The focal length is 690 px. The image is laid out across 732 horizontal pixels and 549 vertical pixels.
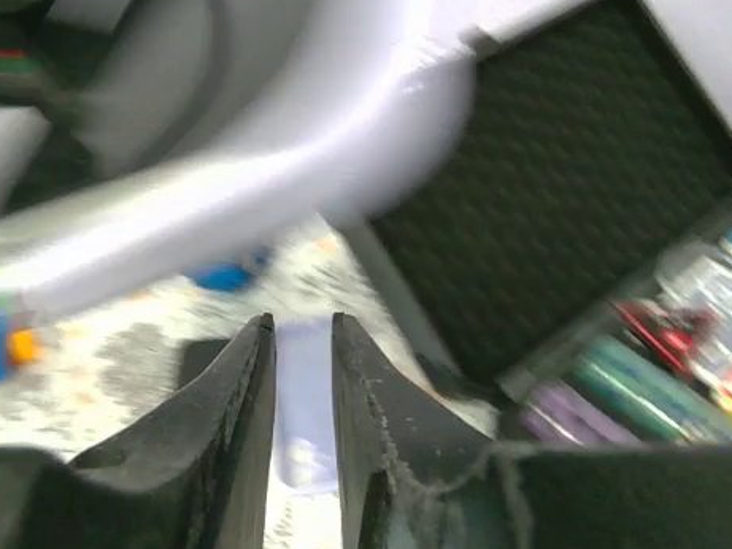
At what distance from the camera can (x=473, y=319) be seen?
47.6 centimetres

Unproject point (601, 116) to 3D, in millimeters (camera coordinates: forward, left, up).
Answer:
(549, -182, 124)

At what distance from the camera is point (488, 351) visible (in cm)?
47.3

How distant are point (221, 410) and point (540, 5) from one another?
0.733 metres

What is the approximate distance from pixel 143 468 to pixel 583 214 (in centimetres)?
49.8

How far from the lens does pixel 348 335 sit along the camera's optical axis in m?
0.131

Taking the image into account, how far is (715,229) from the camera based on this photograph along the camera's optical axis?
53.4cm

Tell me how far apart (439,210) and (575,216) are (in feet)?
0.365

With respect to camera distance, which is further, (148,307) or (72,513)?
(148,307)

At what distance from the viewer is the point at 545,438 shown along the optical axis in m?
0.425

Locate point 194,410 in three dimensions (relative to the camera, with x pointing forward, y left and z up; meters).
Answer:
(0.091, 0.023, -0.018)

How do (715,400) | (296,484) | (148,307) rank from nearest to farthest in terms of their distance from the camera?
(715,400), (296,484), (148,307)

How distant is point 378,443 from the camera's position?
0.083 meters

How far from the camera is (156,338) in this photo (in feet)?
1.868

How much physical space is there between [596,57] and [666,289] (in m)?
0.194

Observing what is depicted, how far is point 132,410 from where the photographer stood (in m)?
0.520

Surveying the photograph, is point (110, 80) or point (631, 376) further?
point (631, 376)

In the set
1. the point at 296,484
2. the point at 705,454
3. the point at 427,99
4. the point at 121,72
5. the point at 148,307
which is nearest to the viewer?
the point at 705,454

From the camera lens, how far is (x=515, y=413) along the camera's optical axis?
442 mm

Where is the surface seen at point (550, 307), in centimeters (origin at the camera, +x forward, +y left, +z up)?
(49.9, -12.8, -2.2)

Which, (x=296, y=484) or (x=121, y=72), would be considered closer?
(x=121, y=72)

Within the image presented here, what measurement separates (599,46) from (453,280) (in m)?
0.237
